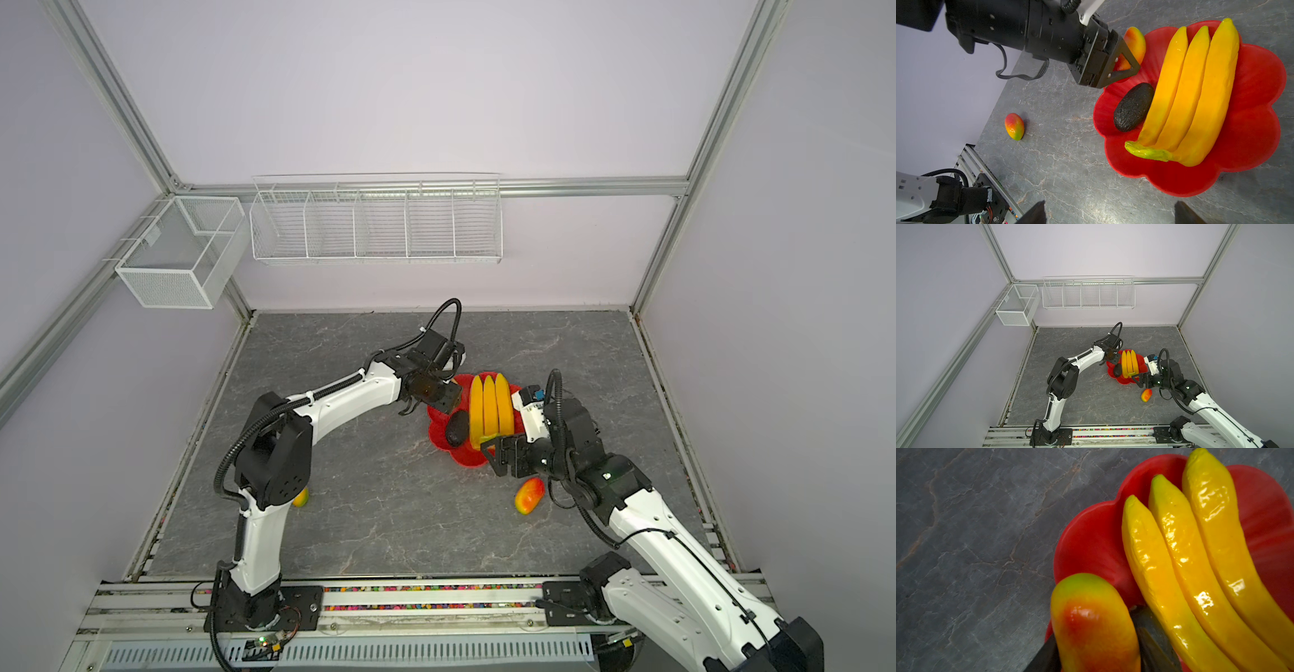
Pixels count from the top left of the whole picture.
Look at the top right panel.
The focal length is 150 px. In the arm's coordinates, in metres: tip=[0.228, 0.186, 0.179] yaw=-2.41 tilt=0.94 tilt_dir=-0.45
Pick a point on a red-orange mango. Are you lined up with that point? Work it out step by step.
Red-orange mango: at (1136, 41)
Going straight down, the gripper lands at: (1157, 196)
Gap right in the picture: about 0.011 m, ignoring height (the point only appears left of the landing spot because of the viewpoint)
Gap up in the picture: about 0.208 m
Picture right, in the arm's axes = (cos(yaw), sin(yaw)) = (cos(-2.41), sin(-2.41)) = (-0.744, -0.668)
Picture up, in the arm's axes = (-sin(yaw), cos(yaw)) = (0.668, -0.744)
Move = gap right * picture right + gap up * picture up = 0.011 * (-0.744, -0.668) + 0.208 * (0.668, -0.744) = (0.131, -0.162) m
New position = tip + move = (0.228, 0.186) + (0.131, -0.162) = (0.359, 0.024) m
Length of the move = sqrt(0.131^2 + (-0.162)^2) = 0.208 m
Lined up (within 0.02 m)? 0.208 >= 0.02, so no
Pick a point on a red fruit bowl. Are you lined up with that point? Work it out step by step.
Red fruit bowl: at (1253, 126)
Going straight down, the gripper lands at: (1157, 196)
Gap right in the picture: about 0.127 m
Gap up in the picture: about 0.074 m
Picture right, in the arm's axes = (cos(yaw), sin(yaw)) = (cos(-2.41), sin(-2.41)) = (-0.744, -0.668)
Picture up, in the arm's axes = (-sin(yaw), cos(yaw)) = (0.668, -0.744)
Move = gap right * picture right + gap up * picture up = 0.127 * (-0.744, -0.668) + 0.074 * (0.668, -0.744) = (-0.045, -0.140) m
New position = tip + move = (0.228, 0.186) + (-0.045, -0.140) = (0.183, 0.046) m
Length of the move = sqrt((-0.045)^2 + (-0.140)^2) = 0.147 m
Lined up (within 0.02 m)? 0.147 >= 0.02, so no
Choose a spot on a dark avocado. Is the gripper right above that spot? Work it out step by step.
Dark avocado: at (1133, 107)
Going straight down, the gripper lands at: (1157, 196)
Gap right in the picture: about -0.014 m
Gap up in the picture: about 0.127 m
Picture right, in the arm's axes = (cos(yaw), sin(yaw)) = (cos(-2.41), sin(-2.41)) = (-0.744, -0.668)
Picture up, in the arm's axes = (-sin(yaw), cos(yaw)) = (0.668, -0.744)
Move = gap right * picture right + gap up * picture up = -0.014 * (-0.744, -0.668) + 0.127 * (0.668, -0.744) = (0.095, -0.085) m
New position = tip + move = (0.228, 0.186) + (0.095, -0.085) = (0.323, 0.101) m
Length of the move = sqrt(0.095^2 + (-0.085)^2) = 0.127 m
Lined up (within 0.02 m)? 0.127 >= 0.02, so no
